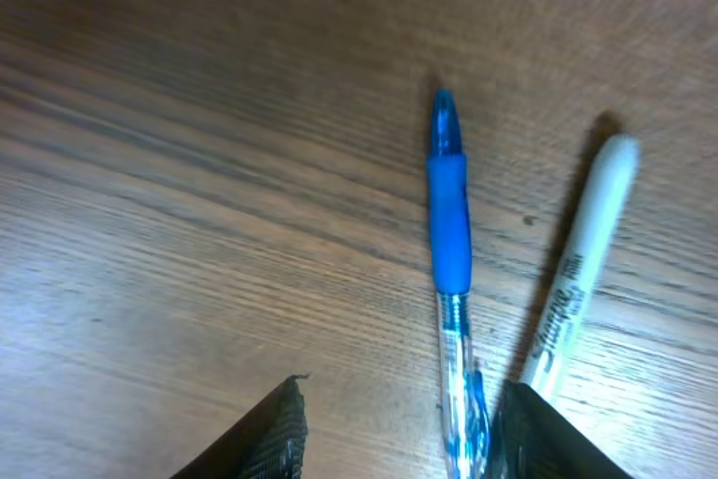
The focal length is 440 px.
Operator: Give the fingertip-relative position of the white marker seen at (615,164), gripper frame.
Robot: right 0.057 metres; up 0.041 metres; forward 0.046 metres
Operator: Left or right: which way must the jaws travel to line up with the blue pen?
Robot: right
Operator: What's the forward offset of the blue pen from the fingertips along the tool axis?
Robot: 0.041 metres
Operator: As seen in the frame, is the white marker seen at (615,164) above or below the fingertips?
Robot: above
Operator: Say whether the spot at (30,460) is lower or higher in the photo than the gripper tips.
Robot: lower
